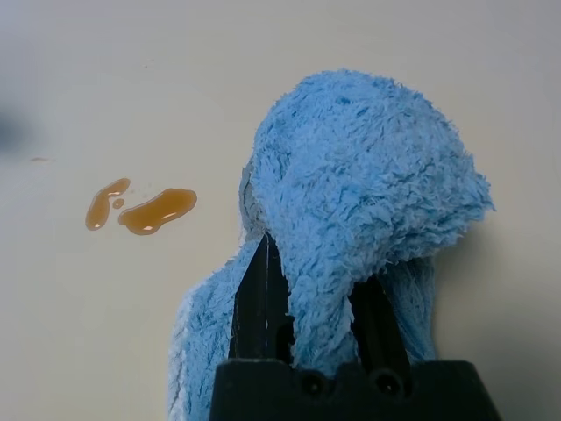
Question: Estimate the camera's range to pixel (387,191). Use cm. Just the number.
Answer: 8.5

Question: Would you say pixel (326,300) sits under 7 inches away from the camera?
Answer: Yes

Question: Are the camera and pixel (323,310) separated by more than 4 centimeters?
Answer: Yes

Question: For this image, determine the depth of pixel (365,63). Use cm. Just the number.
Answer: 17.5

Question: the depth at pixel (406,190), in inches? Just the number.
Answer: 3.3

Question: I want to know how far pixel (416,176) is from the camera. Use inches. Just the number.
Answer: 3.3

